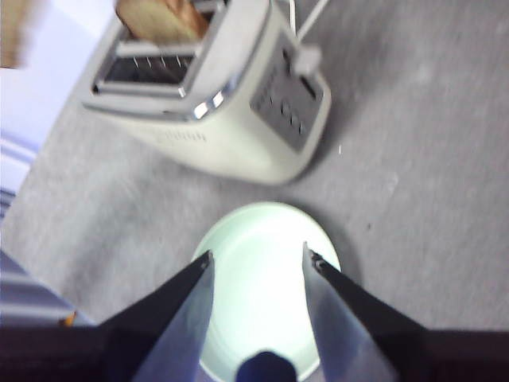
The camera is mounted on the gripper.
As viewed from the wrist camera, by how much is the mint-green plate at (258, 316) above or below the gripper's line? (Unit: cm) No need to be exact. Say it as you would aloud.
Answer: down by twenty centimetres
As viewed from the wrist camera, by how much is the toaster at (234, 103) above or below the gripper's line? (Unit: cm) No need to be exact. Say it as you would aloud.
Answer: up by three centimetres
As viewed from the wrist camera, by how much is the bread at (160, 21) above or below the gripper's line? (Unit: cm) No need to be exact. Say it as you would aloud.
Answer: up by ten centimetres
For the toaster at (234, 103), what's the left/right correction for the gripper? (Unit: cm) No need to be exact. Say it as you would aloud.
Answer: left by two centimetres
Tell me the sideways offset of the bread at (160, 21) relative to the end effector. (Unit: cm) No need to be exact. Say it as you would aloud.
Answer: left by ten centimetres
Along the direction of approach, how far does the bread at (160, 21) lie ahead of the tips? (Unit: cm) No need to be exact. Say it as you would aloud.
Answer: thirty centimetres
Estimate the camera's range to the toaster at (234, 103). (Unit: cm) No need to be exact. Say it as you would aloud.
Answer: thirty-one centimetres
